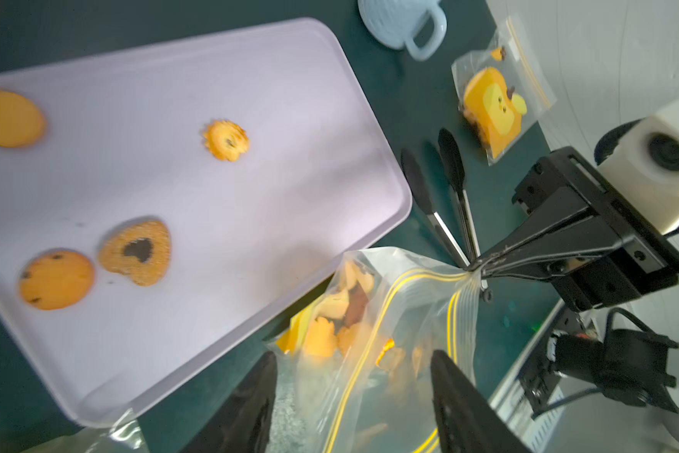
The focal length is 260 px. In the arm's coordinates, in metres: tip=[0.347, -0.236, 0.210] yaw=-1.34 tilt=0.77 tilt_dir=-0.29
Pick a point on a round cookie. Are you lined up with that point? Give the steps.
Round cookie: pixel (56, 279)
Going straight down, the gripper lands at: (271, 308)
Gap right in the picture ≈ -0.164 m
Gap up in the picture ≈ 0.029 m
Picture right, in the arm's axes = (cos(yaw), sin(yaw)) = (cos(-1.34), sin(-1.34)) = (0.229, -0.973)
Picture up, in the arm's axes = (-sin(yaw), cos(yaw)) = (0.973, 0.229)
Move = gap right × picture right + gap up × picture up = -0.164 × (0.229, -0.973) + 0.029 × (0.973, 0.229) = (-0.009, 0.166) m
Goal = tip + move = (0.347, -0.236) + (-0.009, 0.166) = (0.338, -0.070) m
Length of the move = √((-0.009)² + 0.166²) = 0.166 m
Lined up (within 0.02 m)? 0.166 ≥ 0.02, so no
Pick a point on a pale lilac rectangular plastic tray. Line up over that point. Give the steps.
Pale lilac rectangular plastic tray: pixel (263, 218)
Going straight down, the gripper lands at: (271, 308)
Gap right in the picture ≈ -0.013 m
Gap up in the picture ≈ 0.087 m
Picture right, in the arm's axes = (cos(yaw), sin(yaw)) = (cos(-1.34), sin(-1.34)) = (0.229, -0.973)
Picture up, in the arm's axes = (-sin(yaw), cos(yaw)) = (0.973, 0.229)
Move = gap right × picture right + gap up × picture up = -0.013 × (0.229, -0.973) + 0.087 × (0.973, 0.229) = (0.082, 0.033) m
Goal = tip + move = (0.347, -0.236) + (0.082, 0.033) = (0.429, -0.203) m
Length of the move = √(0.082² + 0.033²) = 0.088 m
Lined up before moving (within 0.02 m)? 0.088 ≥ 0.02, so no
